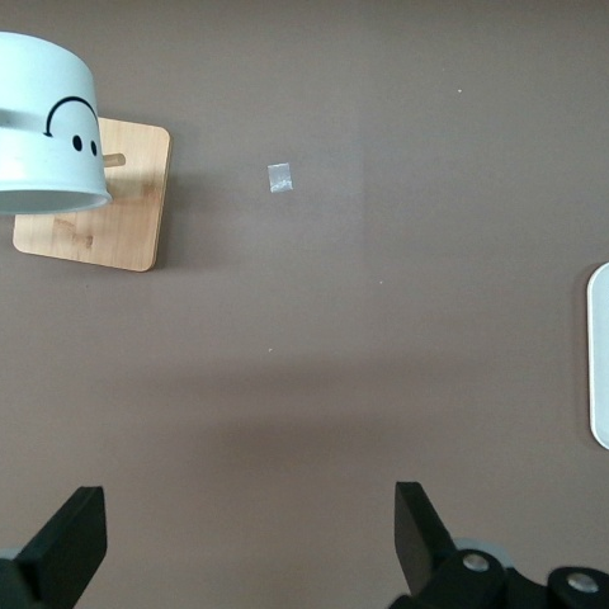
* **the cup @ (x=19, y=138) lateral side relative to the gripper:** left
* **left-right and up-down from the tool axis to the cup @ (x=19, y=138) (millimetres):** left: 135; up: 146
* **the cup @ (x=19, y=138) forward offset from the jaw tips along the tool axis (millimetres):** 115
